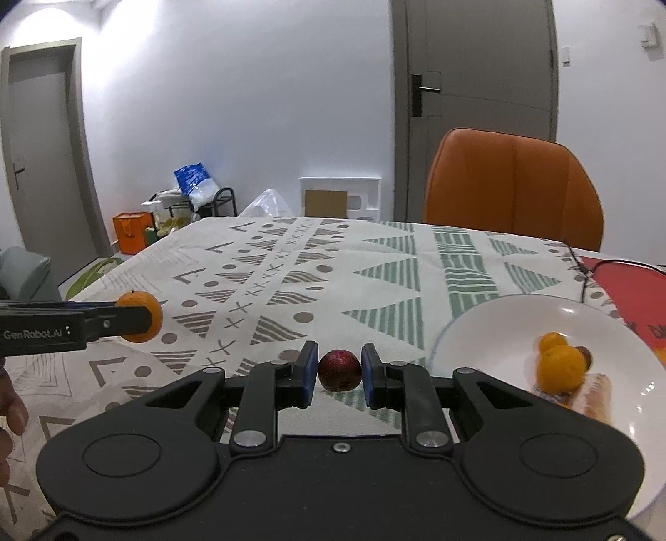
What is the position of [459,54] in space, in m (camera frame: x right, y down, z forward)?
(0.584, -1.091, 1.174)

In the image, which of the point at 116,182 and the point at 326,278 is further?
the point at 116,182

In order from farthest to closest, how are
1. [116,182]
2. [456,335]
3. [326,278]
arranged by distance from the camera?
1. [116,182]
2. [326,278]
3. [456,335]

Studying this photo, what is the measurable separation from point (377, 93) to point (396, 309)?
146.2 centimetres

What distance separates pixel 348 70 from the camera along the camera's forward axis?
135.4cm

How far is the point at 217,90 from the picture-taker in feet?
5.03

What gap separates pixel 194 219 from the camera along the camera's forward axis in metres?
1.79

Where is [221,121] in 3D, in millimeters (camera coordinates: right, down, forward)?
(-732, -932, 1631)

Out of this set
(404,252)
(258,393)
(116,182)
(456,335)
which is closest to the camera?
(258,393)

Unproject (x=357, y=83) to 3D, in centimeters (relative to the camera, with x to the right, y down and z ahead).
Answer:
(8.0, -98.4, 137.9)

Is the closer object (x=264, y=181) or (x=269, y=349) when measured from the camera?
(x=269, y=349)

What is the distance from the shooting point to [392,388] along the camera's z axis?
0.09m

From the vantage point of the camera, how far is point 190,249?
0.43 metres

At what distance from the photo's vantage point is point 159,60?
4.820ft

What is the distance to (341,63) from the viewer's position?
134.1 cm

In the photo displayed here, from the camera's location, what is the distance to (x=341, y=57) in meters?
1.32

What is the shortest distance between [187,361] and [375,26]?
1.67m

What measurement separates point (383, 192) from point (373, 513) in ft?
5.51

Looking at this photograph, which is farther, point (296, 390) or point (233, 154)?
point (233, 154)

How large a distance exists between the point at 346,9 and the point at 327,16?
0.10 m

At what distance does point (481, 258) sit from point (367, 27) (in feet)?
4.92

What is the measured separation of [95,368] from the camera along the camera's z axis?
0.21 metres

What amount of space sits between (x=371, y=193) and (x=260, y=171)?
67.3cm
